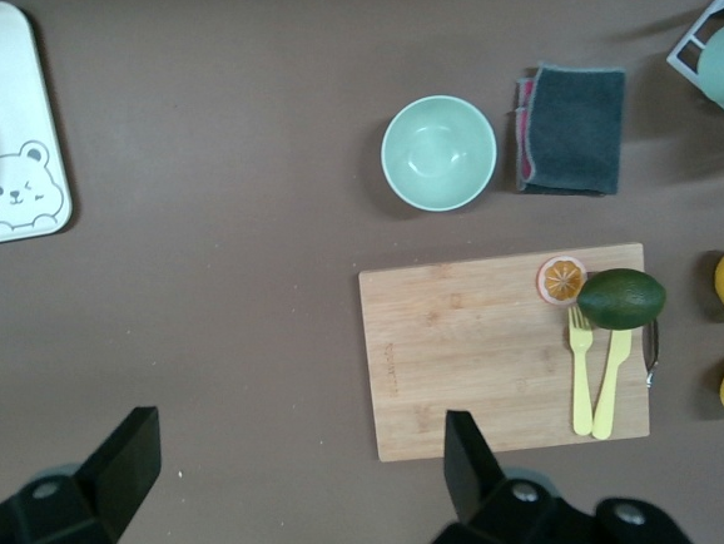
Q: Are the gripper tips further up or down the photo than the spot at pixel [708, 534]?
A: up
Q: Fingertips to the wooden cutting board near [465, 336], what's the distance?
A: 44.1 centimetres
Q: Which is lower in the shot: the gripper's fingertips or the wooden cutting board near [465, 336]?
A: the gripper's fingertips
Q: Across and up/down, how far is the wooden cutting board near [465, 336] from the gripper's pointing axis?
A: right by 16.4 centimetres; down by 9.5 centimetres
